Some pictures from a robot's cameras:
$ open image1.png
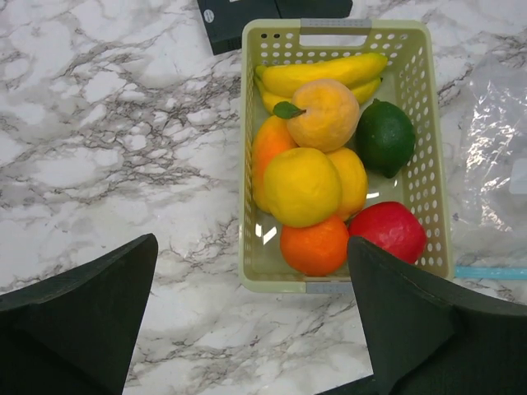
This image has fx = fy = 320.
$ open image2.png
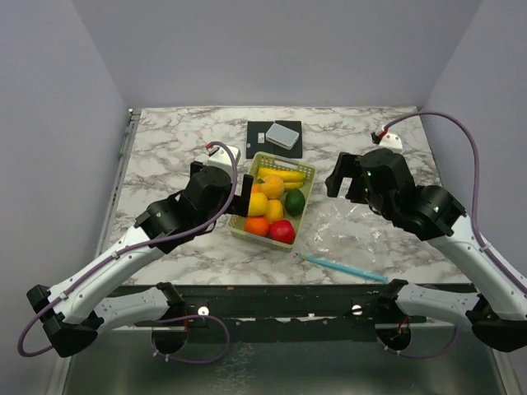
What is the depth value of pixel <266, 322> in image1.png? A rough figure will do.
38cm.
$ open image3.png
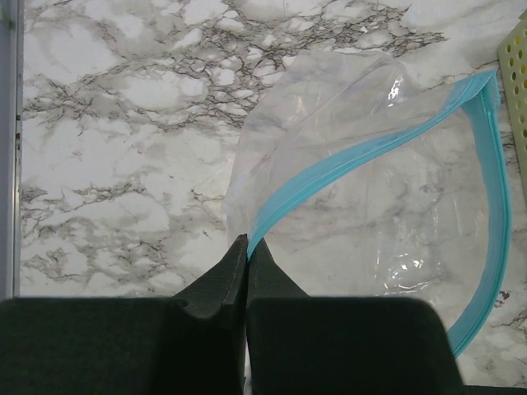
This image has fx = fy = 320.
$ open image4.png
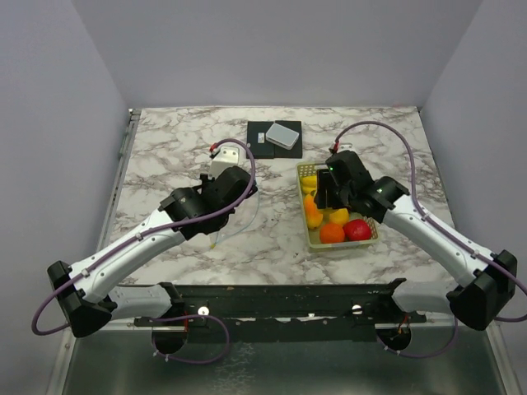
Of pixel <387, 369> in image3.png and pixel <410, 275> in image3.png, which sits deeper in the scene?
Pixel <410, 275> in image3.png.
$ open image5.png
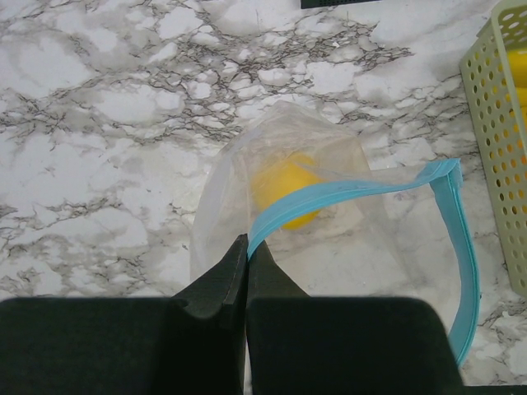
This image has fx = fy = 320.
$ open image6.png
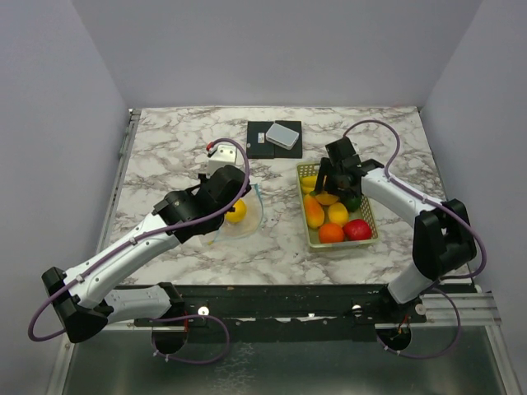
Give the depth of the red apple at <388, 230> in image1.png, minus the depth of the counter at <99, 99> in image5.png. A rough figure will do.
-9cm.
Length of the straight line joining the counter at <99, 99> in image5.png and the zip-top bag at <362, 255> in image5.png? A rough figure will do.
38cm.
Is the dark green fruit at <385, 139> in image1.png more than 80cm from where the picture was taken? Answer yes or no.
No.
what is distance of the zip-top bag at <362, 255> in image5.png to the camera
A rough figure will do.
36cm.
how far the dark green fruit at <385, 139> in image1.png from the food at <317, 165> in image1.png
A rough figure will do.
11cm.
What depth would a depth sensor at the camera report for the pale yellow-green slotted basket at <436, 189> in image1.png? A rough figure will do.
33cm.
